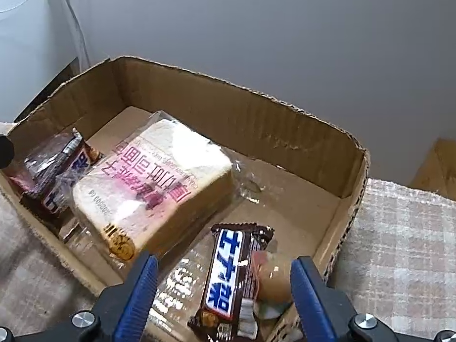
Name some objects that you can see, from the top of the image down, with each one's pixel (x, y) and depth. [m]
- packaged bread: [160, 184], 0.202 m
- brown chocolate bar: [46, 195], 0.204 m
- brown egg: [274, 270], 0.170 m

